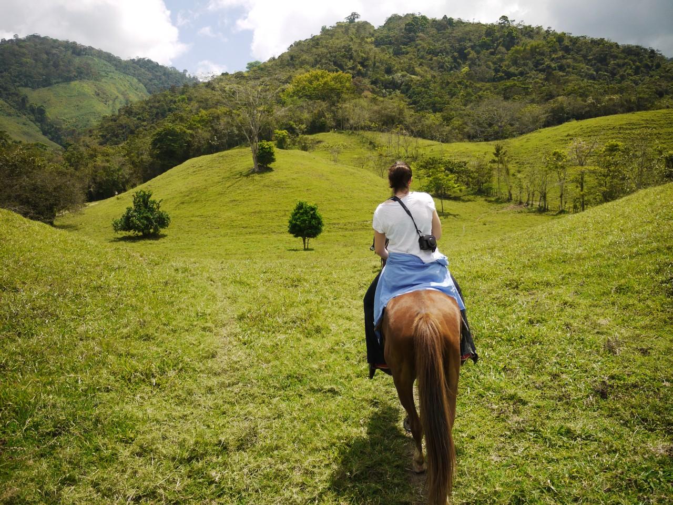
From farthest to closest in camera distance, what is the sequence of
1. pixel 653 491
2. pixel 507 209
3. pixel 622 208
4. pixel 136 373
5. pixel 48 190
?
pixel 507 209 → pixel 48 190 → pixel 622 208 → pixel 136 373 → pixel 653 491

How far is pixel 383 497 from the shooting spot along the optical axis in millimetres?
3861

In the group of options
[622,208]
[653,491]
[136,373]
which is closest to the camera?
[653,491]

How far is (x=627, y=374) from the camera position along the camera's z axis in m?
4.96

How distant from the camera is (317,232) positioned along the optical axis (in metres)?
31.0

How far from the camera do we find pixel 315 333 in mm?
7699

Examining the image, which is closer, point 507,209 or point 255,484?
point 255,484

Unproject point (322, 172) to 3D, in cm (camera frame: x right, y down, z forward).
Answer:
(-225, -1286, 5356)

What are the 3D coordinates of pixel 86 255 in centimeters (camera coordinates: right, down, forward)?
(-762, 9, 1012)

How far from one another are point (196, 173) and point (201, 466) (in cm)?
6020

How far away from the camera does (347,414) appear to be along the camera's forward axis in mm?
5191

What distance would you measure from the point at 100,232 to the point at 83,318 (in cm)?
3941

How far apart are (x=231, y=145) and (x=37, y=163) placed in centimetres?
4141

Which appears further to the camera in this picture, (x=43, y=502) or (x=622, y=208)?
(x=622, y=208)

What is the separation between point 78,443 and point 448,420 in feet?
15.6

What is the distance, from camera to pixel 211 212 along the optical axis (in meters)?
43.7

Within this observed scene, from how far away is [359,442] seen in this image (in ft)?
15.3

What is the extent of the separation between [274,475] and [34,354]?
196 inches

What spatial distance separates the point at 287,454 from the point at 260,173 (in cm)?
5113

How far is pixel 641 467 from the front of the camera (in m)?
3.71

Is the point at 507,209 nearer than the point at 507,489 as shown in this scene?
No

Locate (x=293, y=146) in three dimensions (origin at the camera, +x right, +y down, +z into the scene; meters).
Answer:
(-9.56, -23.34, 73.12)

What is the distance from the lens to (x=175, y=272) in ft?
35.3
